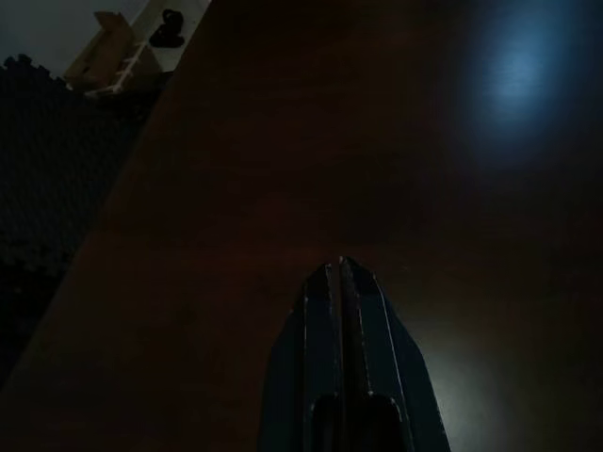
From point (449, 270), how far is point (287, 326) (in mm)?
126

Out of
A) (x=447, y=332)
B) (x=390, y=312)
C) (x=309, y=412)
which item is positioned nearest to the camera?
(x=309, y=412)

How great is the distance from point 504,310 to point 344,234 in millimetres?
90

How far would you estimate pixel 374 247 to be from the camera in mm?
210

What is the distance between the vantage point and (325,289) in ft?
0.301

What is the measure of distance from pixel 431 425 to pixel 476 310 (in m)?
0.123

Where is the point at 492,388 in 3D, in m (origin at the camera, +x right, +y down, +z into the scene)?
(0.074, 0.064, 0.150)

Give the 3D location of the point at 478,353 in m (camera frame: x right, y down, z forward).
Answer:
(0.072, 0.053, 0.159)

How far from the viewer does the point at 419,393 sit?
67mm

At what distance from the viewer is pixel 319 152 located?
226mm

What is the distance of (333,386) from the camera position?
6.6 cm

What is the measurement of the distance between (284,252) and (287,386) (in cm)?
12.3

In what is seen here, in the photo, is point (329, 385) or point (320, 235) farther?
point (320, 235)

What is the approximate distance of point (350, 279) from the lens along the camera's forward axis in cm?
9.5

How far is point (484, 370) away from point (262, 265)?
0.107 meters

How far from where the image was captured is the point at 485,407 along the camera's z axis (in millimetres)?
145

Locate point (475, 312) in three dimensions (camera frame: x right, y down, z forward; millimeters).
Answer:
(76, 39, 170)

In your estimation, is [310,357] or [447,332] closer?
[310,357]

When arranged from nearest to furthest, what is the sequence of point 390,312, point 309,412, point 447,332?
point 309,412 < point 390,312 < point 447,332

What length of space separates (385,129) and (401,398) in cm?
18.1

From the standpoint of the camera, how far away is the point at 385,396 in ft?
0.216

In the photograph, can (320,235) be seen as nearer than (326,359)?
No

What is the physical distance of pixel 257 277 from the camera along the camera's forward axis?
0.604 feet
